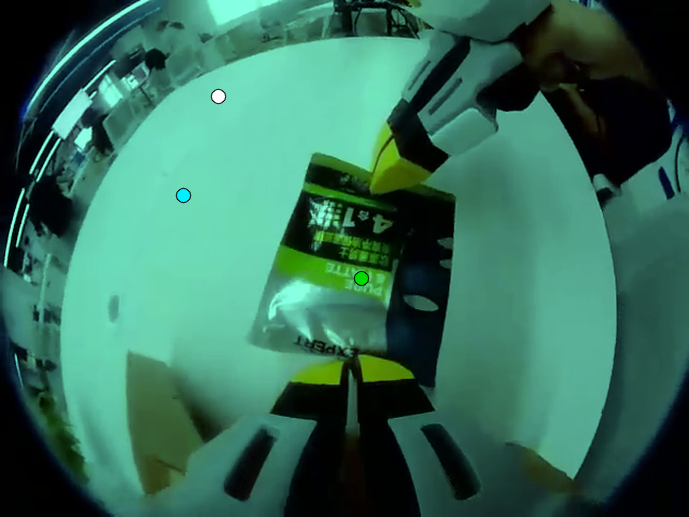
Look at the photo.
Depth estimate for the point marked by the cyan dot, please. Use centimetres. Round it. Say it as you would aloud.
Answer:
Twenty-one centimetres
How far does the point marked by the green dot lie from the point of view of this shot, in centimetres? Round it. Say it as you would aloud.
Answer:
Fifteen centimetres
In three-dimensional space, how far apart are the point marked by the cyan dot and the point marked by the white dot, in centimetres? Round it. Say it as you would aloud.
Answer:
Twenty-eight centimetres
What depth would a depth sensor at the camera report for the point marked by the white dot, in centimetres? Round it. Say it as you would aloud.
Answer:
Thirty-one centimetres
